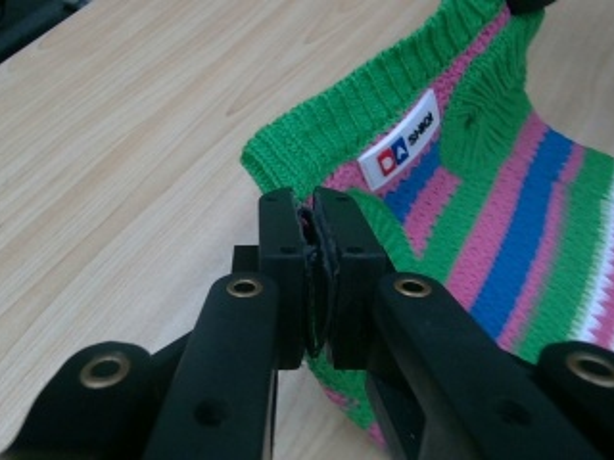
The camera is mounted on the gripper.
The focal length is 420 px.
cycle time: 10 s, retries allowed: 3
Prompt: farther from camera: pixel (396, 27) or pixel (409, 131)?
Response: pixel (396, 27)

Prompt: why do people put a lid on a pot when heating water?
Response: It boils faster by trapping heat

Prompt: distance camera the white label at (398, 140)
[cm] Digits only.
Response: 15.5

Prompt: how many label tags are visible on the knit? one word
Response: One

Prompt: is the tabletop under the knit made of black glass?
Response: No, it's light wood grain

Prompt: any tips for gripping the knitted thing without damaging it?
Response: Grip gently, don't snag the yarn

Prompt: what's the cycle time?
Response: The cycle time is 10 s.

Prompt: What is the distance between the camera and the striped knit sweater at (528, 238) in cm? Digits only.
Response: 18.2

